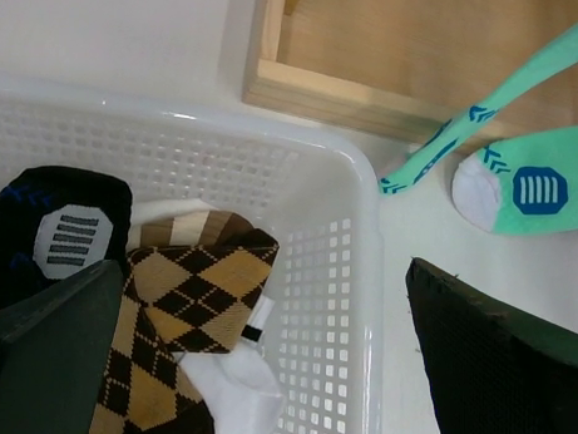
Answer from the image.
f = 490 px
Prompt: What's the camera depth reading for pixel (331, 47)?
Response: 448 mm

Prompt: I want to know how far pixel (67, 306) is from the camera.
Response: 108 mm

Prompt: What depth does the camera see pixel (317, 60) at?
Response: 441 mm

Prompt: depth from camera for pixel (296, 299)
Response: 353 mm

